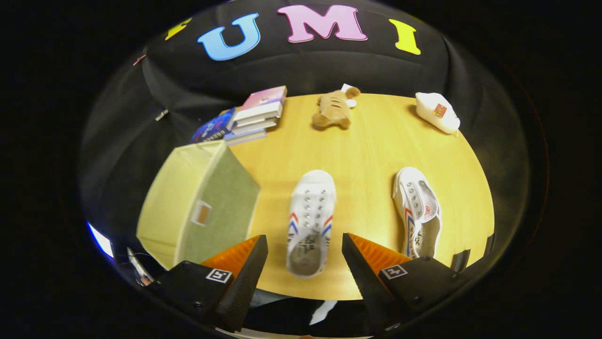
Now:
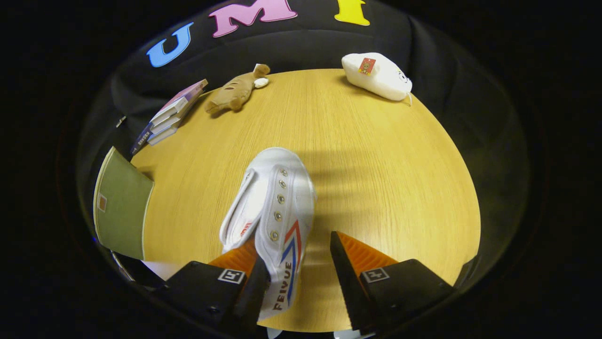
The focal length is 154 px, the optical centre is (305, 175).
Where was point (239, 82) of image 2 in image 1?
[339, 100]
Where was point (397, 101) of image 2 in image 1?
[449, 134]
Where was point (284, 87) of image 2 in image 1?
[373, 111]
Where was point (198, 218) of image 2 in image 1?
[353, 215]
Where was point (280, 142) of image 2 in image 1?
[399, 160]
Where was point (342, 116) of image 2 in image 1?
[425, 144]
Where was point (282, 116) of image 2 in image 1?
[390, 139]
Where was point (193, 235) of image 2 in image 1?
[349, 229]
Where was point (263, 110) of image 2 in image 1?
[371, 132]
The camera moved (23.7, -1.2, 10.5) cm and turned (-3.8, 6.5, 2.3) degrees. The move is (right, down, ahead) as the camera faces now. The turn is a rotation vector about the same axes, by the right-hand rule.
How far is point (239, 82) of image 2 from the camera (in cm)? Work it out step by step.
Same point in image 1: (339, 100)
Lens distortion: too large to triangulate
Depth by eye ≈ 32.7 cm
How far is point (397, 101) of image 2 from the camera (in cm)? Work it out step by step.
Same point in image 1: (449, 134)
Lens distortion: too large to triangulate
Depth by eye ≈ 27.1 cm
